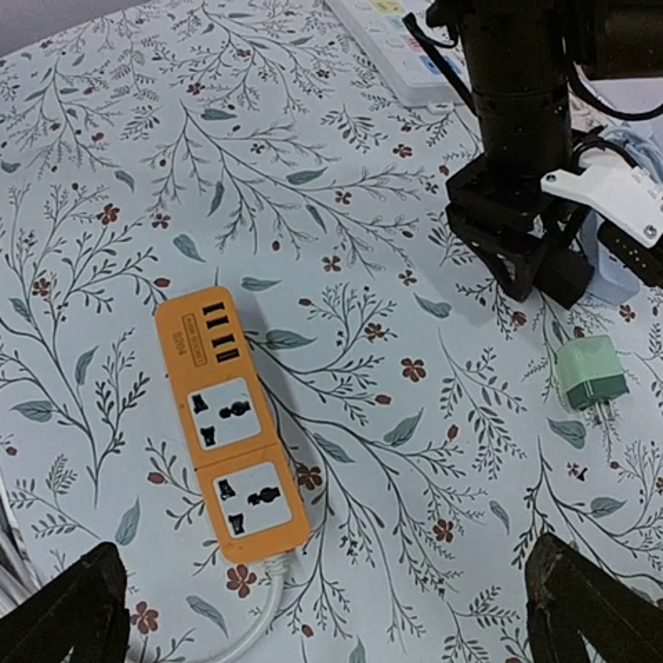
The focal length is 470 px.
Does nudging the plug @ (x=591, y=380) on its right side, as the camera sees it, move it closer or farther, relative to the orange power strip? closer
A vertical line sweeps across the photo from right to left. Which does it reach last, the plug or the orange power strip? the orange power strip
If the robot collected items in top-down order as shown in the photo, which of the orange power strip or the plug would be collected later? the orange power strip
